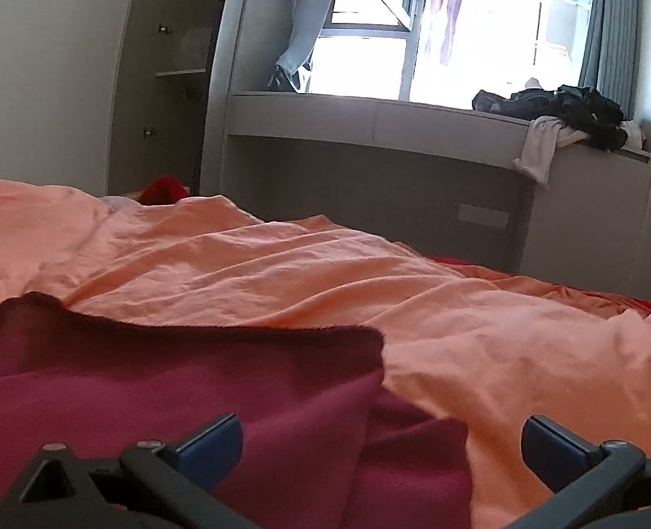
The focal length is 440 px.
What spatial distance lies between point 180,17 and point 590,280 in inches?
98.30

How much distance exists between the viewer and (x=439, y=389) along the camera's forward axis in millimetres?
288

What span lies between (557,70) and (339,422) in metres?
2.735

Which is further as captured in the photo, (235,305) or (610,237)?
(610,237)

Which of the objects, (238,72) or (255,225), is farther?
(238,72)

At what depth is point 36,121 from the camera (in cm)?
155.1

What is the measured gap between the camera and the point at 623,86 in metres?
1.711

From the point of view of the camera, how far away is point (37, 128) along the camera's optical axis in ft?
5.156

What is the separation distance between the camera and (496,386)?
29.2 cm

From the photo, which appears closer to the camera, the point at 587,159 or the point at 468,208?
the point at 587,159

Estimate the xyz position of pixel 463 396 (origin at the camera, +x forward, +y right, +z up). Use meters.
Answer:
(0.278, 0.093, -0.089)

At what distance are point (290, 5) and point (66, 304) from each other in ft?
7.643

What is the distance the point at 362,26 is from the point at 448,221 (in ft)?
4.219

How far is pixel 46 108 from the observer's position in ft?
5.199

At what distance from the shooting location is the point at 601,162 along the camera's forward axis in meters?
1.453

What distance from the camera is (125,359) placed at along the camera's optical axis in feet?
0.891

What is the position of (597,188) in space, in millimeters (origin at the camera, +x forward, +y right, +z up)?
(1479, 1056, 334)

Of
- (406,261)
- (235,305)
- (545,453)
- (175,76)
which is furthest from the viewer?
(175,76)

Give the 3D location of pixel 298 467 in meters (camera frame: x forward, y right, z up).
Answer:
(0.173, -0.013, -0.086)

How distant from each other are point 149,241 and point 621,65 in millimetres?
2261

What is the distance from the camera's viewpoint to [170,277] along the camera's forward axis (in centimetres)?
52.6

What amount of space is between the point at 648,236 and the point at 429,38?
5.830 feet

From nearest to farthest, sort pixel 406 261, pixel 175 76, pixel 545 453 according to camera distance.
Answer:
1. pixel 545 453
2. pixel 406 261
3. pixel 175 76
